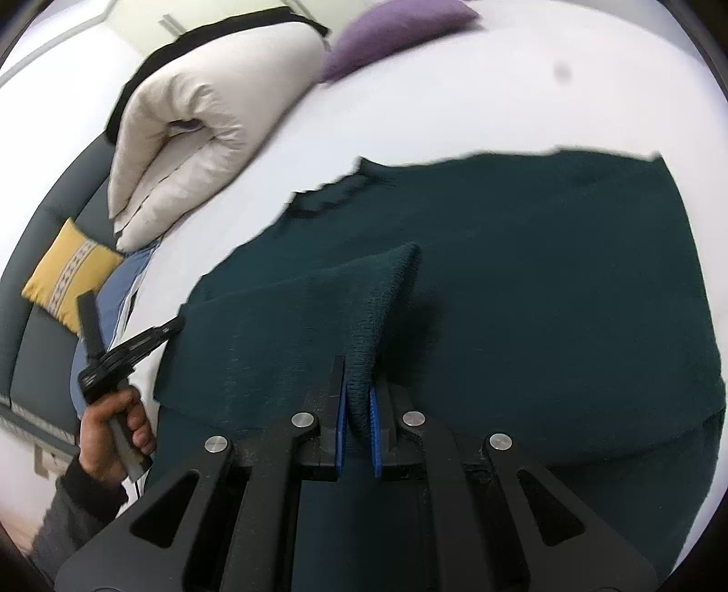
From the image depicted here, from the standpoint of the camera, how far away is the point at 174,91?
0.352 meters

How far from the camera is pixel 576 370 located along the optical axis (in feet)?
0.322

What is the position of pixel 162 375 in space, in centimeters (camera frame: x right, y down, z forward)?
(-24.2, 9.4, 27.3)

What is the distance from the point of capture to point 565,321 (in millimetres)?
111

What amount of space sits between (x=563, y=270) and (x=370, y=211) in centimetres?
15.1

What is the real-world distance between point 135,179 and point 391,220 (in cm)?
86.5

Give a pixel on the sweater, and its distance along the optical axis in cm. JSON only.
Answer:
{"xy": [523, 273], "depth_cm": 13.1}

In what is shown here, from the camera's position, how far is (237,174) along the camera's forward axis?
538mm

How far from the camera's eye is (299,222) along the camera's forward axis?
272 millimetres

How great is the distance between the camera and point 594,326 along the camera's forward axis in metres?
0.100

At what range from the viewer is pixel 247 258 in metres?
0.301

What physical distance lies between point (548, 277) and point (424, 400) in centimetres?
9.1

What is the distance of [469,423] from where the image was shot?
11.7 centimetres

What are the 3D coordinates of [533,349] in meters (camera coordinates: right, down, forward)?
(0.083, 0.024, 0.116)

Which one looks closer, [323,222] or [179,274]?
[323,222]

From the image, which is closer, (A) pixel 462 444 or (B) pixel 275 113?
(A) pixel 462 444

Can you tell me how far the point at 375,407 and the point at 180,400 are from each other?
0.818ft

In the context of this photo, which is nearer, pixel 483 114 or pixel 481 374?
pixel 481 374
